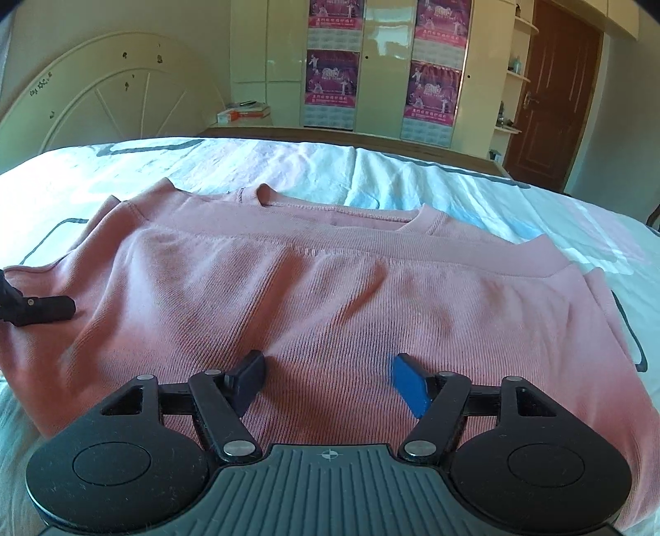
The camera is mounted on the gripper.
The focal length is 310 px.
the depth at the spot at pixel (180,313)? Use meters. Round it. Digits only. 0.17
i need the depth for the spot at pixel (119,74)
Use meters. Round it. Digits only. 0.88
Is it the case that the spot at pixel (93,332) is closer to the camera than the spot at pixel (106,124)? (yes/no) Yes
Does the spot at pixel (521,463) sit beyond the 0.11m mark from the camera? (yes/no) No
